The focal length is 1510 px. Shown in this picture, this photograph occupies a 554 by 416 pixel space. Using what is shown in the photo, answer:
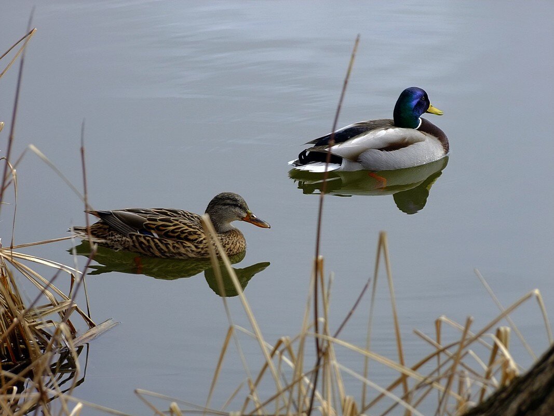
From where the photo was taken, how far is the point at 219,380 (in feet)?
25.2

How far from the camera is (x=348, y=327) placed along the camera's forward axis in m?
8.55

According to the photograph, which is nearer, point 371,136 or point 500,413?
point 500,413

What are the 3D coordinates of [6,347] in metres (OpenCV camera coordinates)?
(-1.36, 0.70, 7.59)

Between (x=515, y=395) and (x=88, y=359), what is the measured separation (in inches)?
190

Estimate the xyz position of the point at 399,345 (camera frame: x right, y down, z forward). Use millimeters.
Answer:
(383, 431, 4746)

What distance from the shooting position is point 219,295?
9914mm

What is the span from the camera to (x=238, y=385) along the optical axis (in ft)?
25.0

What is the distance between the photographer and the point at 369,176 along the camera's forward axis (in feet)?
45.1

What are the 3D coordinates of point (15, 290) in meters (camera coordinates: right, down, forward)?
(-1.31, 0.41, 7.57)

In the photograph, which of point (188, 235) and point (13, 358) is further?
point (188, 235)

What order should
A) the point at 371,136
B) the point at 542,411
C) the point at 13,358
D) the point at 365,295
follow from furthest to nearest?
1. the point at 371,136
2. the point at 365,295
3. the point at 13,358
4. the point at 542,411

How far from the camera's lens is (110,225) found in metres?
10.9

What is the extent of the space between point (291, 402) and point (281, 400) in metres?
2.77

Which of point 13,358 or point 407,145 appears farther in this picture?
point 407,145

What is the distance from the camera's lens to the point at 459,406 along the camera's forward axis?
450cm

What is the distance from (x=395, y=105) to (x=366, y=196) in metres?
2.01

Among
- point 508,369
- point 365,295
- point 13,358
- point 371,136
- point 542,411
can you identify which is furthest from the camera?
point 371,136

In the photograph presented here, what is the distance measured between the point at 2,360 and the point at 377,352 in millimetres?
1934

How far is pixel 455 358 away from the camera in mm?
4254

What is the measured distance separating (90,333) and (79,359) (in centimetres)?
31

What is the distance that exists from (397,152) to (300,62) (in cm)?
341

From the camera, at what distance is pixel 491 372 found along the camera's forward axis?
4309mm
